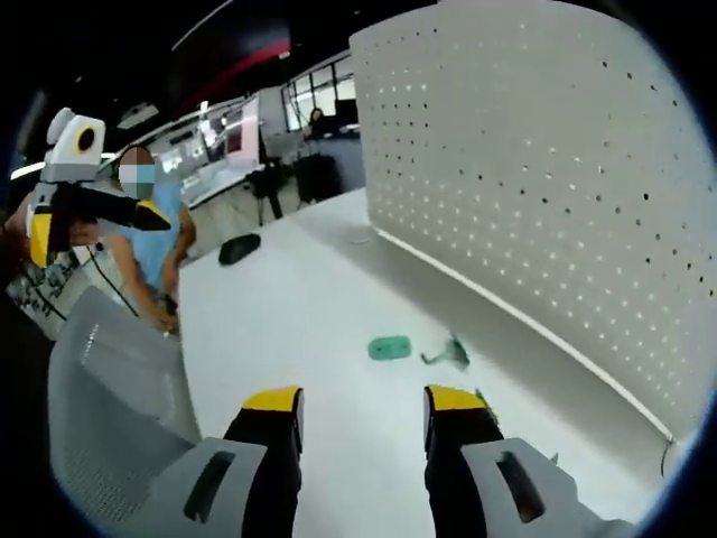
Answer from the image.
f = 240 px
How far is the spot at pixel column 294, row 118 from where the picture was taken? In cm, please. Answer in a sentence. I'd estimate 464.9 centimeters.
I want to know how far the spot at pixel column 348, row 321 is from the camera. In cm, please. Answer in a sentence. The camera is 28.6 centimeters from the spot at pixel column 348, row 321.
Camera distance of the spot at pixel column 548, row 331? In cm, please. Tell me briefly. Maybe 22.0 centimeters.
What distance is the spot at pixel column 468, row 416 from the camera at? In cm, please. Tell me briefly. About 6.7 centimeters.
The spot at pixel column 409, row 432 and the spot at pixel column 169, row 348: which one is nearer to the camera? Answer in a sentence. The spot at pixel column 409, row 432 is closer.
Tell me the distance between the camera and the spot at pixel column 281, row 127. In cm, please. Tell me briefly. Looks like 454.9 centimeters.
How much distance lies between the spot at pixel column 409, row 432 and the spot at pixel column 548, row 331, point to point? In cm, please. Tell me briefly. ~20.4 centimeters
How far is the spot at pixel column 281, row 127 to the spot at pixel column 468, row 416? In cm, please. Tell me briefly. ~606.5 centimeters
